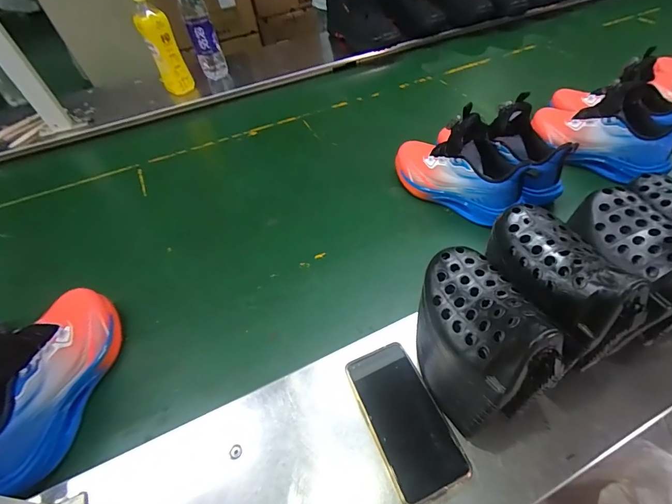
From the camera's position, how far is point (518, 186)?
55.6 cm

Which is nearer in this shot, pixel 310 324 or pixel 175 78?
pixel 310 324

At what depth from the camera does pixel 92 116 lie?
1.08 meters

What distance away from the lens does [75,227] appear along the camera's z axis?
2.842 ft

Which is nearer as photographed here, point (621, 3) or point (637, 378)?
point (637, 378)

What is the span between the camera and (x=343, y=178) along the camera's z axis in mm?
756

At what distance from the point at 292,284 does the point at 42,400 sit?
31.4 cm

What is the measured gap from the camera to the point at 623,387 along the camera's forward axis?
0.38m

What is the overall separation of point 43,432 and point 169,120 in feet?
2.83

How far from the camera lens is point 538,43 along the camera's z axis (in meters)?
1.14

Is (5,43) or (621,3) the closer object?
(5,43)

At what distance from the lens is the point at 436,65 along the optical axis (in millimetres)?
1074

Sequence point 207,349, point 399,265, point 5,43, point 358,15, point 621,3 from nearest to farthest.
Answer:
1. point 207,349
2. point 399,265
3. point 5,43
4. point 358,15
5. point 621,3

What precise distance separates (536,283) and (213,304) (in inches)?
17.07

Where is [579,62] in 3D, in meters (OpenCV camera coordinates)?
(0.700, -0.540, 1.011)

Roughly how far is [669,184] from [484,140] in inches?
10.58

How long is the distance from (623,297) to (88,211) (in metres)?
1.01

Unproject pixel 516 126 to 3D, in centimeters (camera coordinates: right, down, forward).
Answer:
(30.6, -21.1, 60.1)

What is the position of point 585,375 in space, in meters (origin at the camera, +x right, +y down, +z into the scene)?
(0.294, 0.145, 0.398)

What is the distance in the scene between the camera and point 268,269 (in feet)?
1.97

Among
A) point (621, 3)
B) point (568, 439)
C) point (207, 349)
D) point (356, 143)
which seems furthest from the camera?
point (621, 3)

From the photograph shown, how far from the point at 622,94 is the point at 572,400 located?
0.52 m

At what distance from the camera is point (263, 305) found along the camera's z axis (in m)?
0.56
